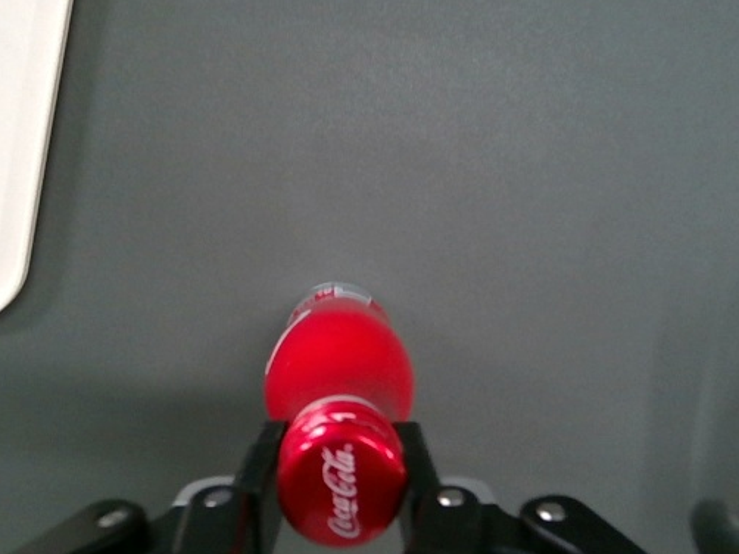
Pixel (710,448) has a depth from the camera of 329 millimeters.
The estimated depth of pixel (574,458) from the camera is 320 millimeters.
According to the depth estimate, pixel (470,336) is 306 millimeters from the camera.
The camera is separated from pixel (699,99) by 309 millimeters.
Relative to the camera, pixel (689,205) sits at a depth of 314 millimeters.
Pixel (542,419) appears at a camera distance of 315 millimeters.
